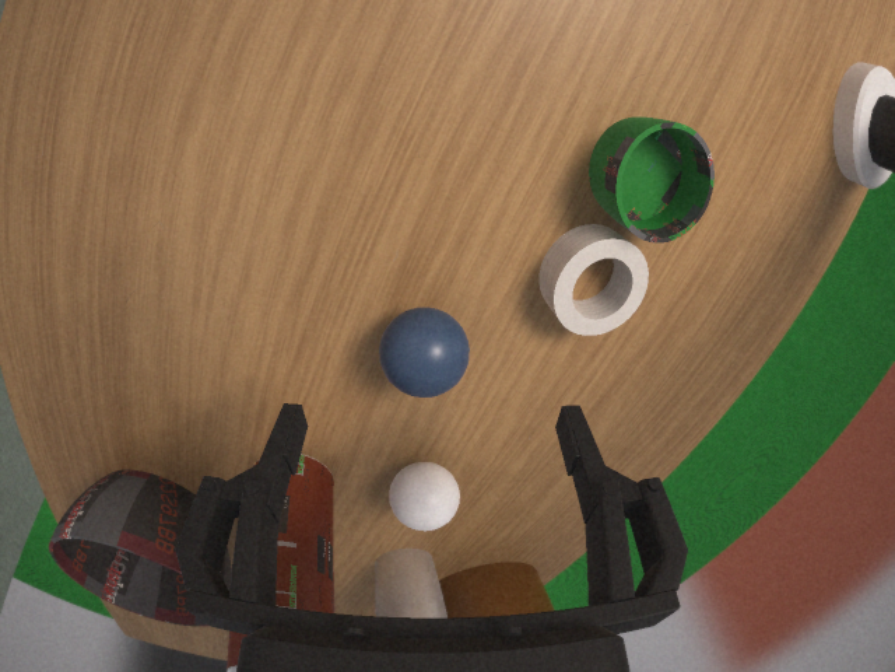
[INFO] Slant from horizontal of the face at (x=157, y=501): 71°
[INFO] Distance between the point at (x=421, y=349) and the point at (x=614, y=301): 10 centimeters
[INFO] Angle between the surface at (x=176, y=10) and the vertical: 90°
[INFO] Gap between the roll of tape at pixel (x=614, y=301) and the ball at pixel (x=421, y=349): 4 centimeters
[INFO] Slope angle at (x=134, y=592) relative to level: 83°
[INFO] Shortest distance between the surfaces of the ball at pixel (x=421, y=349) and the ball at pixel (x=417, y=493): 7 centimeters
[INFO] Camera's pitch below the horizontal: 55°
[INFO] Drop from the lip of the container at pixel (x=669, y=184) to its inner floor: 2 centimeters
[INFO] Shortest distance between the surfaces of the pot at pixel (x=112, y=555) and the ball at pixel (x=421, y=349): 17 centimeters
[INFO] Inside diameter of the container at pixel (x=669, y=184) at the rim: 5 centimeters
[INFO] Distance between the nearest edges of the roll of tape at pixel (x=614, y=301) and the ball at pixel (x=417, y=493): 11 centimeters
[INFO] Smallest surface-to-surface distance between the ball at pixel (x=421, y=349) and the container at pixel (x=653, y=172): 8 centimeters
